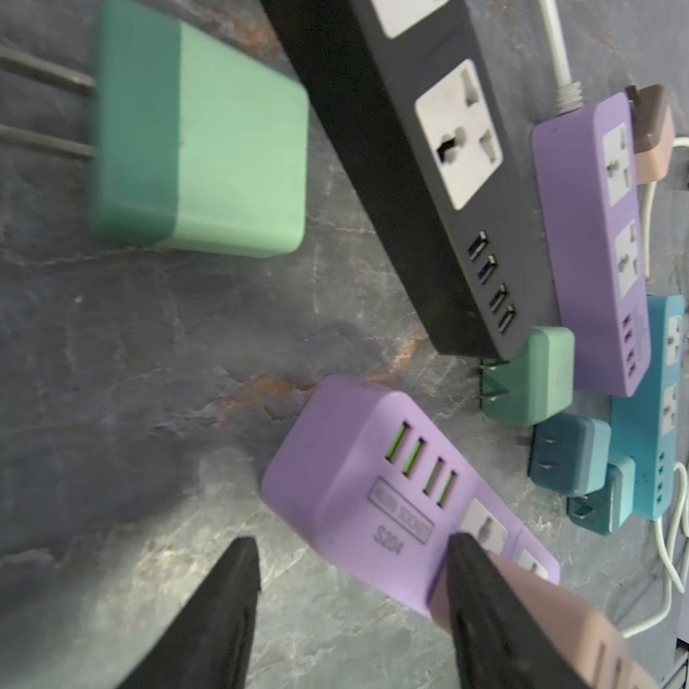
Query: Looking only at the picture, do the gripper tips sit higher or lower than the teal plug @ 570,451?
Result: lower
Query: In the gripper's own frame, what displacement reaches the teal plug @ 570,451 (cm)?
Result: 12.6 to the right / 6.0 down / 10.3 forward
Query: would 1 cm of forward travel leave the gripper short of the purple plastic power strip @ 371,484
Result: yes
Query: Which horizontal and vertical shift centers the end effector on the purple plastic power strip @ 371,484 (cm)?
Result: 0.8 to the right / 0.2 up
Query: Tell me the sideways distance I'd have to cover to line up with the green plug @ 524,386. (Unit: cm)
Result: 8.3 to the right
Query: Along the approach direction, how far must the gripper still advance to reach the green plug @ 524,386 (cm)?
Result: 8.6
